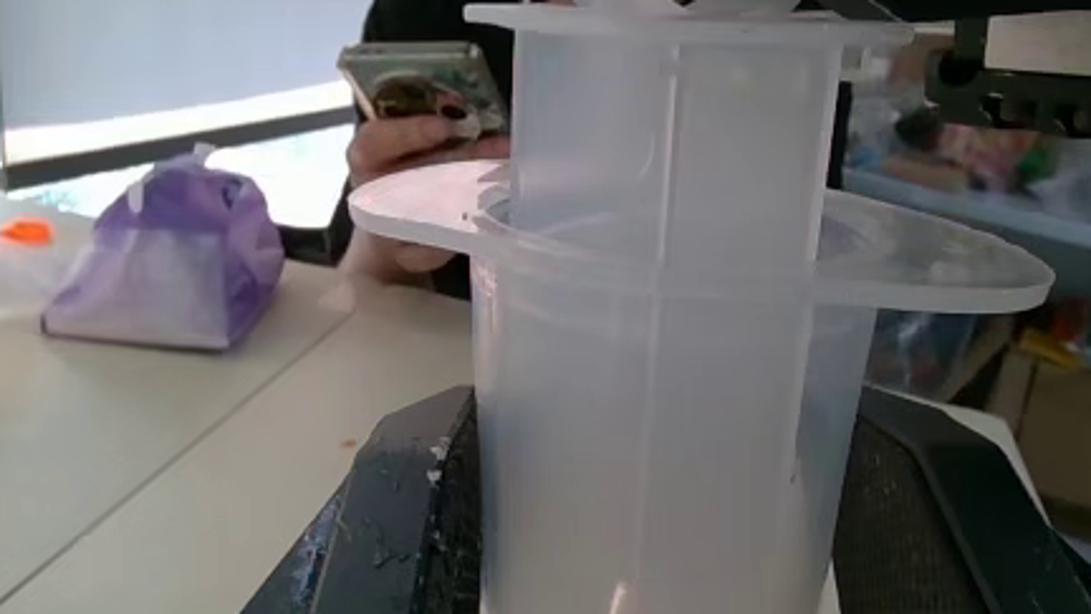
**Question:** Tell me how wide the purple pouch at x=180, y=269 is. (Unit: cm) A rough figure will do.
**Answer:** 9 centimeters

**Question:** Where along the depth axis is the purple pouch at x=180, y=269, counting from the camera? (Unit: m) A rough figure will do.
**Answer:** 0.52 meters

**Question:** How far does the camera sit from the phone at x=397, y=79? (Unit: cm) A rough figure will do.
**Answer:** 52 centimeters

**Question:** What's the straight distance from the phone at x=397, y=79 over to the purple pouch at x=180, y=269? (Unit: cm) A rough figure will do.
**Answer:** 15 centimeters

